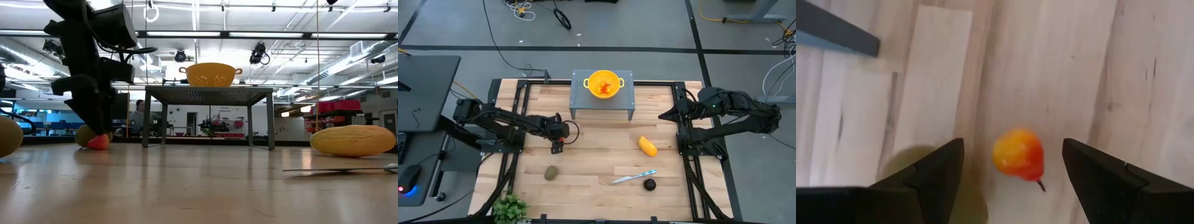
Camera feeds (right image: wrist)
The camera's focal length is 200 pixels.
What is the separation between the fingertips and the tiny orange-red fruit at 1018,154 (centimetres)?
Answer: 0.4
